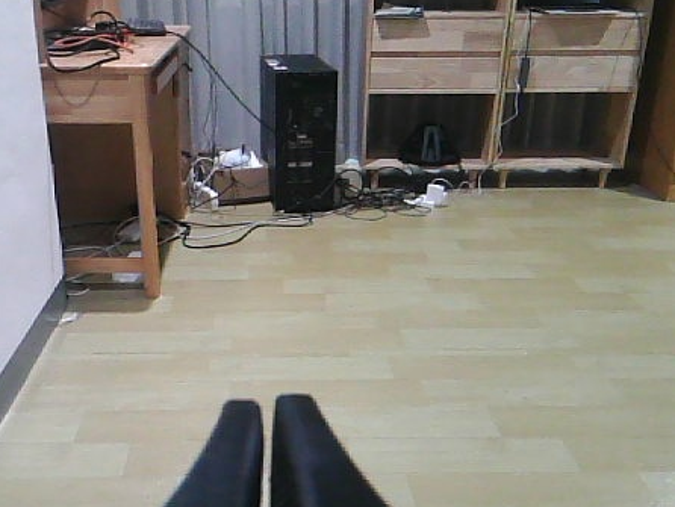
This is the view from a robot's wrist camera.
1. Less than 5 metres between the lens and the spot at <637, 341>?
yes
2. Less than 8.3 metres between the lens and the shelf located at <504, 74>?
yes
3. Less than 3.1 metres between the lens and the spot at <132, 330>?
yes
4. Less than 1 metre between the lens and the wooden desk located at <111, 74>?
no
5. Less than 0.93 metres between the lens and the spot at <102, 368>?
no
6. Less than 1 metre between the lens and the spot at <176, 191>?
no
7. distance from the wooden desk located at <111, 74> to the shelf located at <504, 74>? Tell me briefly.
Looks like 1.98 metres.
